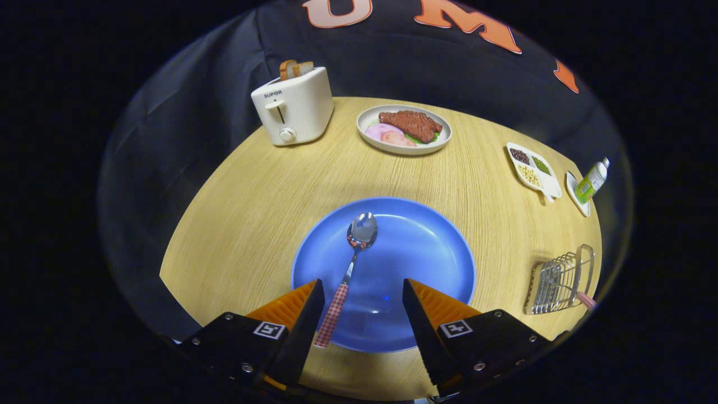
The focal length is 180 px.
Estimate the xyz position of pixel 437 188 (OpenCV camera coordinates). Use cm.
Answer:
(11.8, -3.9, 27.7)

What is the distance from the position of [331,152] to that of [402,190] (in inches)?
6.56

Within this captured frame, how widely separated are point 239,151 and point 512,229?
627 mm

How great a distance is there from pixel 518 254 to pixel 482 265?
76mm

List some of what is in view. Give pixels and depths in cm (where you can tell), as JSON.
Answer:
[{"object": "wire cutlery holder", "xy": [558, 280]}, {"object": "checked handle", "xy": [587, 301]}, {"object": "blue plate", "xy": [432, 252], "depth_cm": 20.8}]

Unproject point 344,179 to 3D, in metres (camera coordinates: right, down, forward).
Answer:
(-0.032, -0.057, 0.297)

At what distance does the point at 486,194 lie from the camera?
10.36 inches

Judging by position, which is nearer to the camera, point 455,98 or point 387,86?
point 455,98

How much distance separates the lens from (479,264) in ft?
0.654

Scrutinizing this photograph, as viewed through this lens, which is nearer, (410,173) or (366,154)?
(410,173)

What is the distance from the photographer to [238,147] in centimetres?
39.5

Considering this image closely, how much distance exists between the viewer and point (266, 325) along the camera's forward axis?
6.6cm

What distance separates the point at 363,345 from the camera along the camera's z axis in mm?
142

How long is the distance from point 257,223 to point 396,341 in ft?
0.889

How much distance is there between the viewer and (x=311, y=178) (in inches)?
11.92

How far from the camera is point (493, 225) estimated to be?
0.752ft

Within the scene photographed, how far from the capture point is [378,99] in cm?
51.0

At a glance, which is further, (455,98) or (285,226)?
(455,98)
